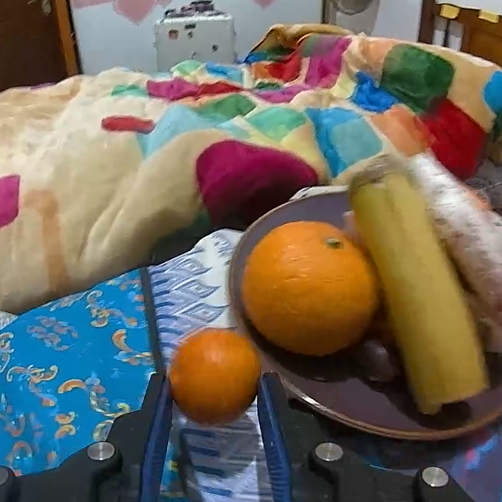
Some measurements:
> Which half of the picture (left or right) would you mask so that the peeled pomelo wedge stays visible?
Left
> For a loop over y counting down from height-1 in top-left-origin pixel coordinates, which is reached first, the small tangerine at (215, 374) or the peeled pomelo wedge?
The small tangerine
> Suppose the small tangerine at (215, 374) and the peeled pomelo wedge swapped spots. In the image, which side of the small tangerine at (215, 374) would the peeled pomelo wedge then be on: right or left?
Left
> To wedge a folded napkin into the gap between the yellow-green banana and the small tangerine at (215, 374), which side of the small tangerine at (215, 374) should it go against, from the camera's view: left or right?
Right
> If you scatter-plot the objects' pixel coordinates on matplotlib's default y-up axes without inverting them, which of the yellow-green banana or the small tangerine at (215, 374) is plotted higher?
The small tangerine
